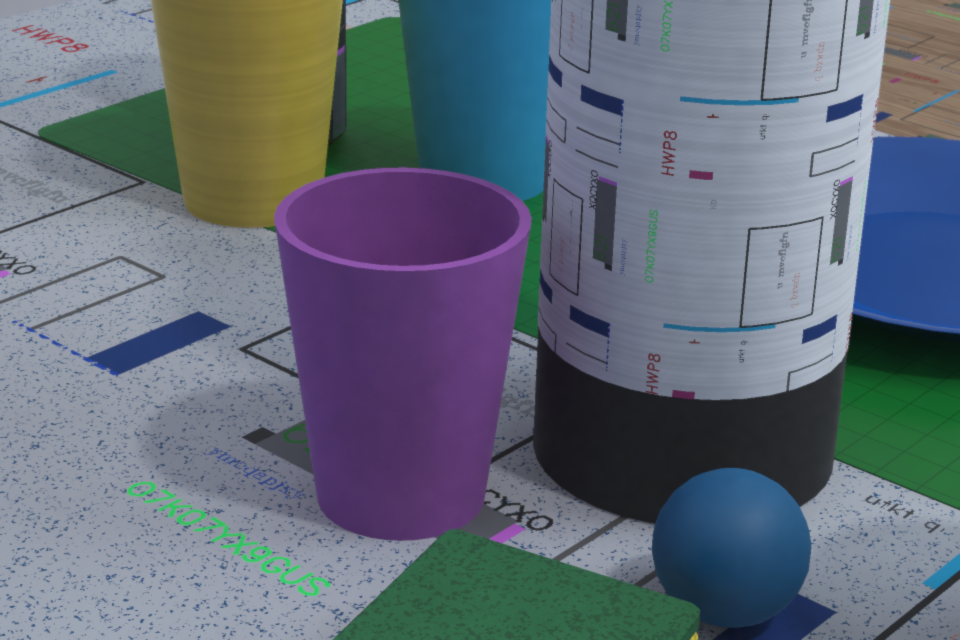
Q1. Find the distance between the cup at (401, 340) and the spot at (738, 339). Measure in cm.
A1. Looks like 8.9 cm.

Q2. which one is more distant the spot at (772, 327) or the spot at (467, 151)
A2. Looks like the spot at (467, 151).

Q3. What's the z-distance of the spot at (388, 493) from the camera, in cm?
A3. Somewhere near 52.4 cm.

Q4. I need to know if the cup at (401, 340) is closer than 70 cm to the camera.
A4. yes

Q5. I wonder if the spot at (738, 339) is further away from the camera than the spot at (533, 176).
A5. no

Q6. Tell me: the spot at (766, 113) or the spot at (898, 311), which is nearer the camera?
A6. The spot at (766, 113) is nearer.

